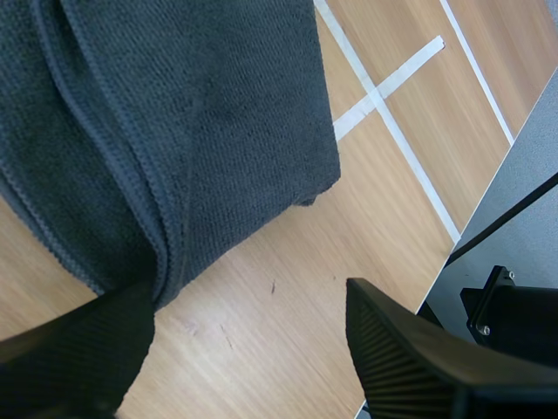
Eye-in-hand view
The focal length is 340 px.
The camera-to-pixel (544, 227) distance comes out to 73.0 cm.
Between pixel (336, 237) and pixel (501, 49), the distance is 34.7 cm.
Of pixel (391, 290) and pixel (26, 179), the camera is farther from pixel (391, 290).
